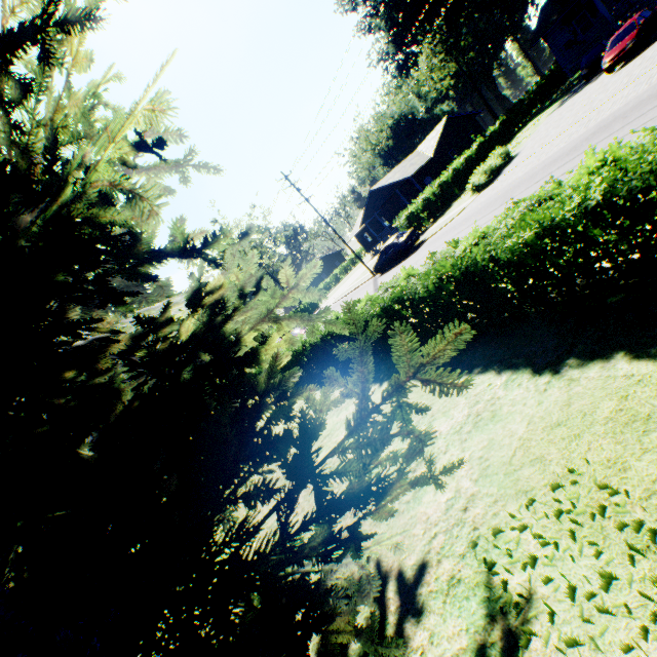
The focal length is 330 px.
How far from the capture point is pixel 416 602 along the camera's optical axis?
345 centimetres

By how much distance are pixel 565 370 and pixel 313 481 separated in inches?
160

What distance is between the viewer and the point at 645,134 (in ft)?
12.7

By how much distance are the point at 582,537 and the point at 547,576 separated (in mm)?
452

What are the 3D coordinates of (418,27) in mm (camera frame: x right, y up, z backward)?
(12706, 42621, -46469)

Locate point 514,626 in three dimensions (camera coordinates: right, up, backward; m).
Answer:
(1.52, -2.43, -2.68)

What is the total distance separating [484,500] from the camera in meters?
3.79

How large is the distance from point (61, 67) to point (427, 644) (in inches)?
248

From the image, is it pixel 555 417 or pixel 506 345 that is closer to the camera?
pixel 555 417

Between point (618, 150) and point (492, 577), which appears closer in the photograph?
point (492, 577)

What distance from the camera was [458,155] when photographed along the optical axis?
38.0 metres

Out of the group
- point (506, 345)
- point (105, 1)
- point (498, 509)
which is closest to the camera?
point (105, 1)

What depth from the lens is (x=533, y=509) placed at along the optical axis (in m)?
3.30

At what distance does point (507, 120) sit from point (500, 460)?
4426 cm

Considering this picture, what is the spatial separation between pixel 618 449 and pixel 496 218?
415cm

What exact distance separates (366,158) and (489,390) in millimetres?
72342

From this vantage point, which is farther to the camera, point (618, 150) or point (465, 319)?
point (465, 319)

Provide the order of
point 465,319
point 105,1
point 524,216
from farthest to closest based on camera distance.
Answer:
1. point 465,319
2. point 524,216
3. point 105,1

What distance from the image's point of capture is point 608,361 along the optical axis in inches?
158

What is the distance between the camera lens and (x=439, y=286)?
21.2ft

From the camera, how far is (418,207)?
28750 millimetres

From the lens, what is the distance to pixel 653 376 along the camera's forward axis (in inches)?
136

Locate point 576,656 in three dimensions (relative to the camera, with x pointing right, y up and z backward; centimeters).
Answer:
(173, -230, -230)
